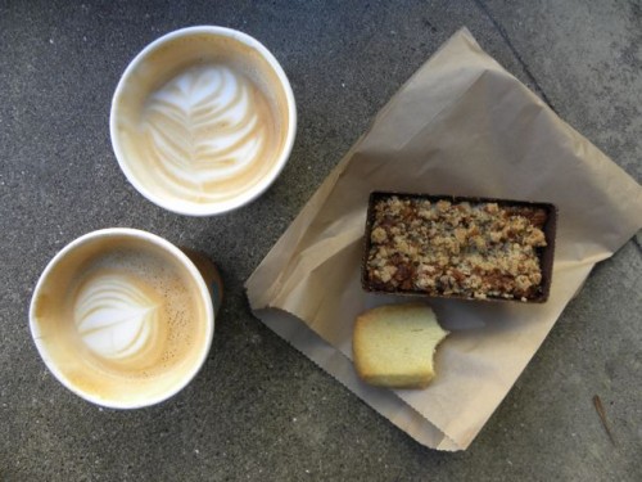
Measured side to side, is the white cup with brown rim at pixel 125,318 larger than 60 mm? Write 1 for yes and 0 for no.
1
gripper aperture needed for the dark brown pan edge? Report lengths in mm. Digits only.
52
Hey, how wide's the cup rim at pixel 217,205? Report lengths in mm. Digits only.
90
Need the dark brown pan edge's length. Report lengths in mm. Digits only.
98
